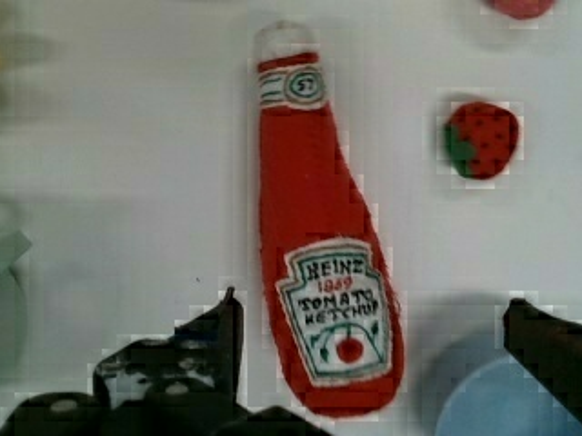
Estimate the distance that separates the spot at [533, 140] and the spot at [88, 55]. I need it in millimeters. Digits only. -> 269
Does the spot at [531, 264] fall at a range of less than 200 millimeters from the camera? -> nope
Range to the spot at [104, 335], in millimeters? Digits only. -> 322
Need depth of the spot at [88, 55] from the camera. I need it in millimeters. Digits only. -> 328
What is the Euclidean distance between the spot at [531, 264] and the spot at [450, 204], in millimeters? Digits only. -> 57
